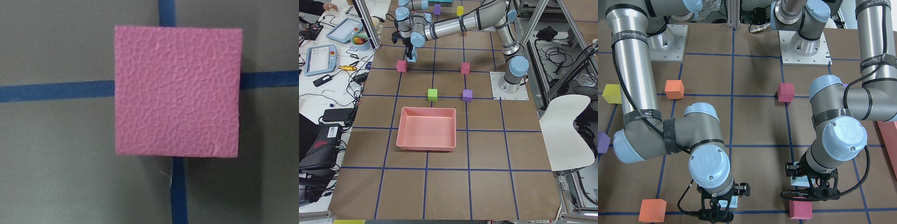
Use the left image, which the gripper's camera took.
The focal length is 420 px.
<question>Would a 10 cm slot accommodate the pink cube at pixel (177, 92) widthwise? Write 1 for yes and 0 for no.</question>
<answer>1</answer>
